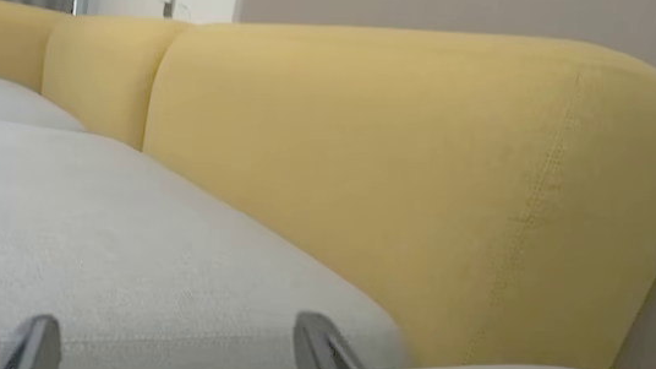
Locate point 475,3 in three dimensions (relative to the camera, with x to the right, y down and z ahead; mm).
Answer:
(244, -309, 1197)

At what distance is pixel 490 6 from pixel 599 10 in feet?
0.639

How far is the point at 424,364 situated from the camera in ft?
2.451

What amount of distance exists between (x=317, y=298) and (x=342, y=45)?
1.608 ft

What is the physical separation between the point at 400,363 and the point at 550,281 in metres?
0.185

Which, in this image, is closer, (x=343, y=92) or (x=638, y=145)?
(x=638, y=145)

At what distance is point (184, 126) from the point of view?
53.07 inches

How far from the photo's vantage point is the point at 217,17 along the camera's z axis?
1930 millimetres

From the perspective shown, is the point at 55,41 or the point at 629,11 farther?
the point at 55,41

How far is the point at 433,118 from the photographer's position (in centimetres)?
80.5

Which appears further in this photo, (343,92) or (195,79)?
(195,79)

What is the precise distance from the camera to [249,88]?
45.61 inches

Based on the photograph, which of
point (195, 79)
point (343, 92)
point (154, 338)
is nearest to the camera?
point (154, 338)

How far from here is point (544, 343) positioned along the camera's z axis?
29.89 inches

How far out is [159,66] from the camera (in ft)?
5.029

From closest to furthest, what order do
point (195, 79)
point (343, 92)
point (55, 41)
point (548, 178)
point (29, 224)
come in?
point (29, 224) < point (548, 178) < point (343, 92) < point (195, 79) < point (55, 41)

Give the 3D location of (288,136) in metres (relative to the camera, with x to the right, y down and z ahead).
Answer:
(-0.068, -0.079, 1.034)

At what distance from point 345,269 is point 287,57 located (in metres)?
0.421

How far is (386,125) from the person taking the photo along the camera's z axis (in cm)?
86.3

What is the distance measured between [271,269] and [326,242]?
0.737ft

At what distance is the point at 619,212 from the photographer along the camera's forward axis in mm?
757

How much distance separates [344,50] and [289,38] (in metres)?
0.180

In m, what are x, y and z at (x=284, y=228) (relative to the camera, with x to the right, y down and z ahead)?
(-0.070, 0.070, 0.992)
